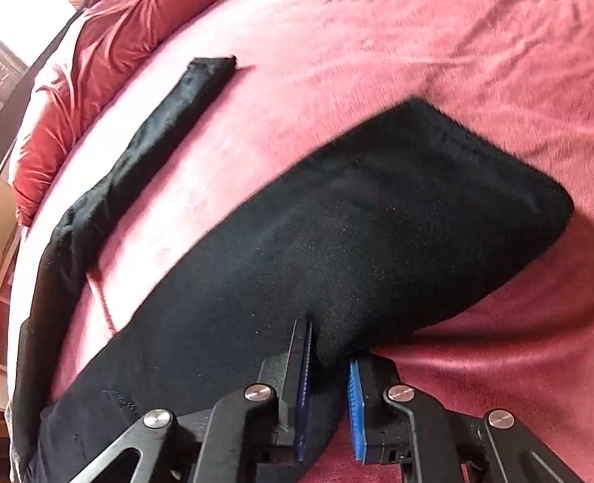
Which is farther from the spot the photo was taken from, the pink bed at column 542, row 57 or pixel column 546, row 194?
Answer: pink bed at column 542, row 57
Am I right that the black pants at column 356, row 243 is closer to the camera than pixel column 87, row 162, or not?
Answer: Yes
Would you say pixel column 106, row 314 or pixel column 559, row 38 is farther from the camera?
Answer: pixel column 106, row 314
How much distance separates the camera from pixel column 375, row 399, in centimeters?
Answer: 8.0
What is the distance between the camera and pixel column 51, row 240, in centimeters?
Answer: 34.0
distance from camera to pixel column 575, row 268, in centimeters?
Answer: 11.4
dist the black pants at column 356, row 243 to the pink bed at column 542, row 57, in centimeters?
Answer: 21.4
